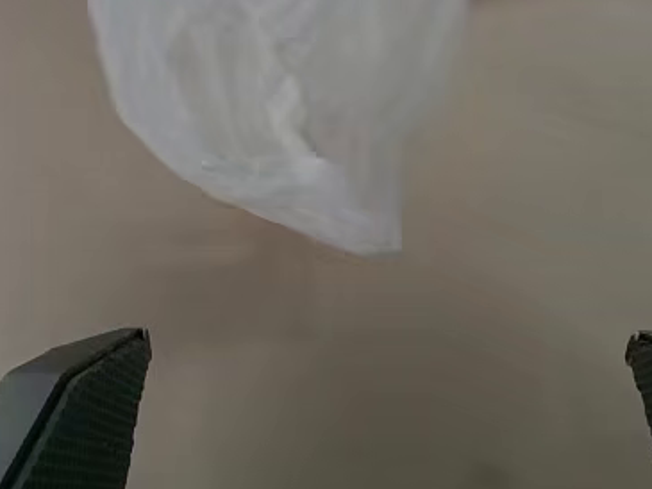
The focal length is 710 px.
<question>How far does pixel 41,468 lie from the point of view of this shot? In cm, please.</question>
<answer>about 6.4 cm</answer>
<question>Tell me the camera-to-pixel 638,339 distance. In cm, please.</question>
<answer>about 10.4 cm</answer>
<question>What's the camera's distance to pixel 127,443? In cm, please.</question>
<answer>about 8.7 cm</answer>
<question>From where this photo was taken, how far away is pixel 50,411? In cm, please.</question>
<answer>about 6.9 cm</answer>
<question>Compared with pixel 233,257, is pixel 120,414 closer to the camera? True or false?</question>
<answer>true</answer>
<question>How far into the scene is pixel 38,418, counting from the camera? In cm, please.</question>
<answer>about 6.7 cm</answer>
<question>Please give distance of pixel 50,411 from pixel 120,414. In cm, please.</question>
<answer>about 1.8 cm</answer>
